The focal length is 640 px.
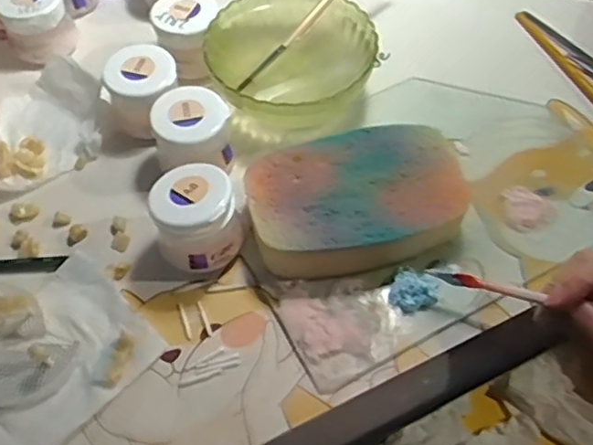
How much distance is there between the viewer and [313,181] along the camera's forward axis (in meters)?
0.406

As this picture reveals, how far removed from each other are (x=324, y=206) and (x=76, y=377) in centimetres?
17.9

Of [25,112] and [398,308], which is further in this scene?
[25,112]

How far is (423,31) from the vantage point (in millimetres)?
529

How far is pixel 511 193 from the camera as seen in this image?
0.438 m

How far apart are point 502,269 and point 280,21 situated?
255 millimetres

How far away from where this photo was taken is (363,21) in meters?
0.480

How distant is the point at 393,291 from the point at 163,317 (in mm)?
143

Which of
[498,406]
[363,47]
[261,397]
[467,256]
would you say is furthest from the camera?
[498,406]

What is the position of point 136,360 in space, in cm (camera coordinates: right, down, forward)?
(-9.5, 8.2, 37.8)

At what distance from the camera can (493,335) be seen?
1.269 ft

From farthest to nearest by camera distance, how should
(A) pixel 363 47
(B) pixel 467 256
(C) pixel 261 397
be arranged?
(A) pixel 363 47, (B) pixel 467 256, (C) pixel 261 397

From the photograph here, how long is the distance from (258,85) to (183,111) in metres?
0.076

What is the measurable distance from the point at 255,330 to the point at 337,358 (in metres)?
0.053

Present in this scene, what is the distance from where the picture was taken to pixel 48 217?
43.8 centimetres

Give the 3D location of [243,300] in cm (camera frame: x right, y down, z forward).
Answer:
(-3.3, 4.9, 40.1)

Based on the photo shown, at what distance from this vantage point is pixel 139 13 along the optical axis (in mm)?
551

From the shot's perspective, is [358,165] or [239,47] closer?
[358,165]

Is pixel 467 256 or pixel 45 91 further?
pixel 45 91

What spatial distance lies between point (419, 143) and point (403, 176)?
0.095 feet

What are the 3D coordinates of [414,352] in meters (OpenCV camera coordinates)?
(0.070, 0.078, 0.382)

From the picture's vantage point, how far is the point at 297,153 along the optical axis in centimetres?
41.7

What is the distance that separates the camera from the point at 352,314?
39.0cm
